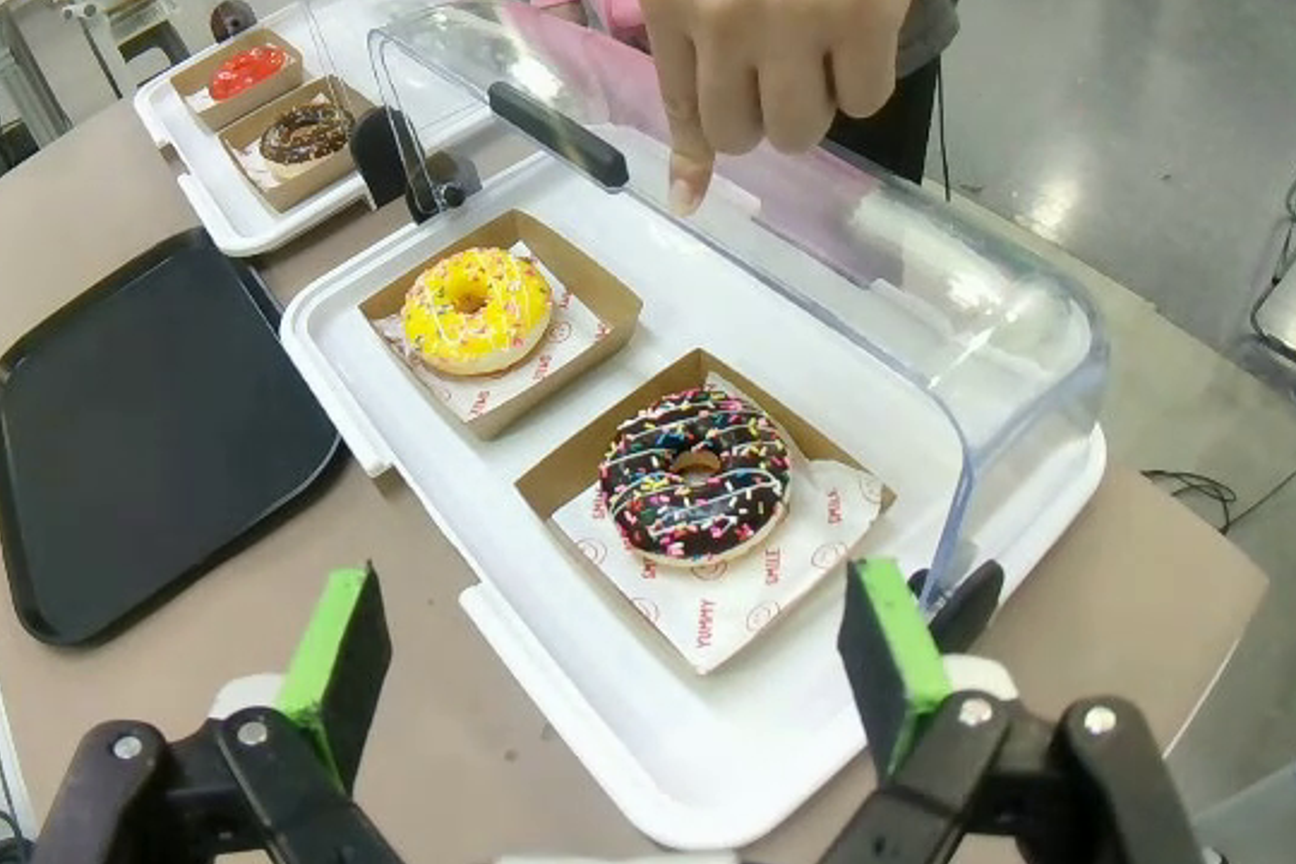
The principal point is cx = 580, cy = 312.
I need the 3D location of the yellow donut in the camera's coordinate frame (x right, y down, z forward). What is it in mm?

(-63, -3, 540)

